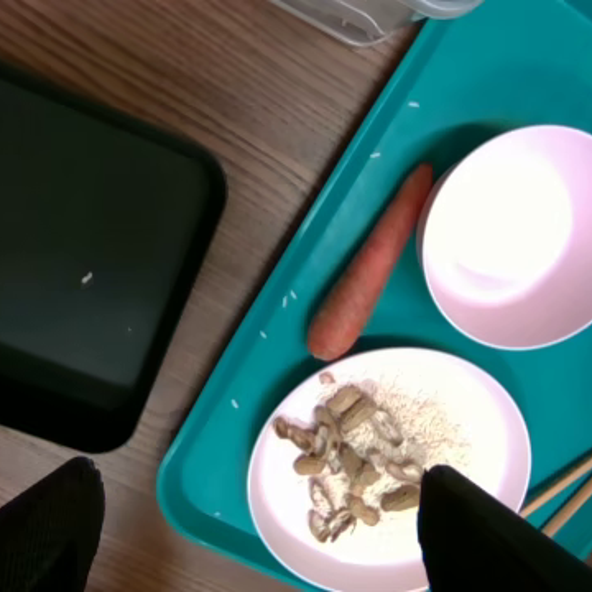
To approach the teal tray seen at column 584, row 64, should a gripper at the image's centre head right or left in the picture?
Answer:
right
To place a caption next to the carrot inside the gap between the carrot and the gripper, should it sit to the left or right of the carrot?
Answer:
left
